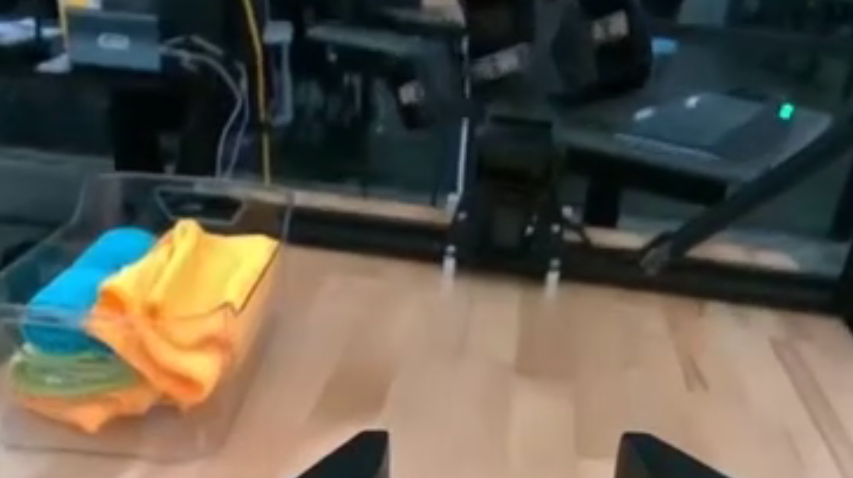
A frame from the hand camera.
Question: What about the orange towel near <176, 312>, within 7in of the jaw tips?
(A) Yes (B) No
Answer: B

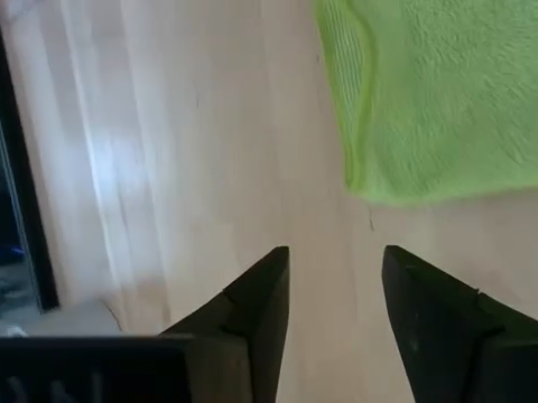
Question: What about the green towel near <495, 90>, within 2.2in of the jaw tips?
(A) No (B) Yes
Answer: A

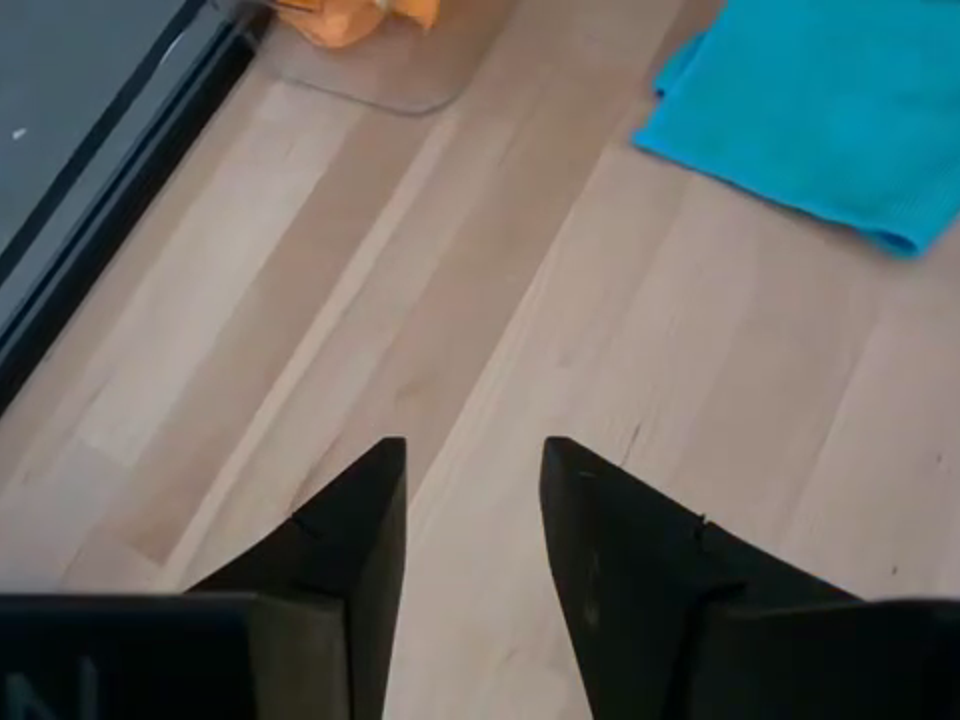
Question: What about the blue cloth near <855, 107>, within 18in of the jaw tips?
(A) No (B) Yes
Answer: B

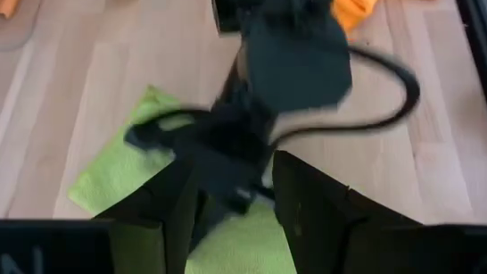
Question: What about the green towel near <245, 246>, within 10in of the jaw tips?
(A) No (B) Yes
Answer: B

